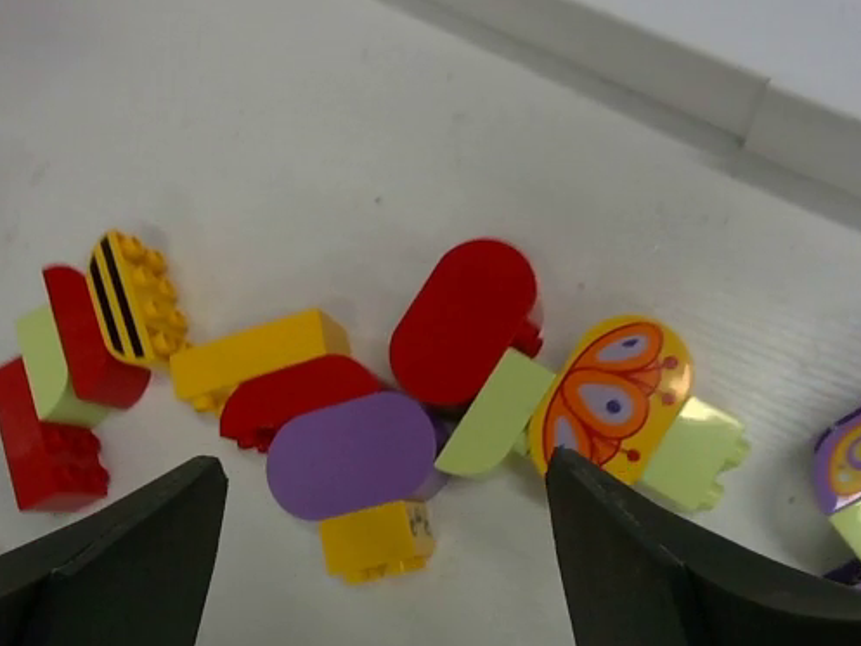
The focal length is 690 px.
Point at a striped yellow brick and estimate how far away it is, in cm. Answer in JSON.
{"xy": [139, 297], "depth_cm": 27.7}
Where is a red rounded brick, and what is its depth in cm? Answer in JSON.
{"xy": [461, 319], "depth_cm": 23.8}
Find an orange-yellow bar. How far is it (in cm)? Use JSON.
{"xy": [258, 354], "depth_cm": 25.6}
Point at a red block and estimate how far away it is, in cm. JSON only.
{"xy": [40, 435], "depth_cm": 27.7}
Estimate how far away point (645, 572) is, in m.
0.090
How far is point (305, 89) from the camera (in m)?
0.311
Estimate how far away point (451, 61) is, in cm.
29.5
